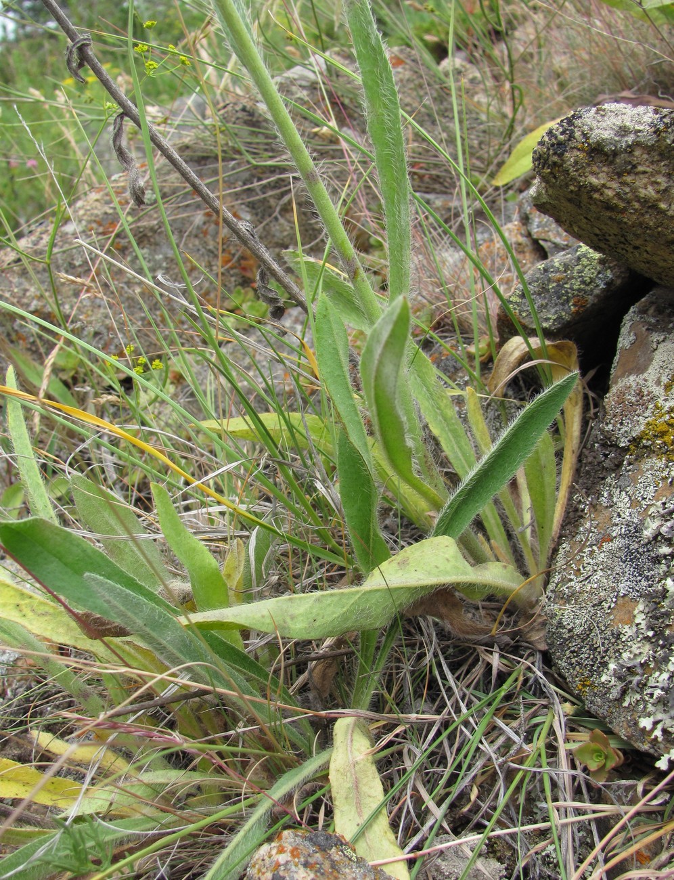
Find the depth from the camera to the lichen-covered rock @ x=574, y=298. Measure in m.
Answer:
0.414
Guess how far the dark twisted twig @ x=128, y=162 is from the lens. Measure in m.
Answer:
0.361
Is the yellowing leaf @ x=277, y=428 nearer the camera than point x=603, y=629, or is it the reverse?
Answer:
point x=603, y=629
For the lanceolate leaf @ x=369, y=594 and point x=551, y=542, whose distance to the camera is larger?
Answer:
point x=551, y=542
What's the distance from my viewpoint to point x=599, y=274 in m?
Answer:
0.409
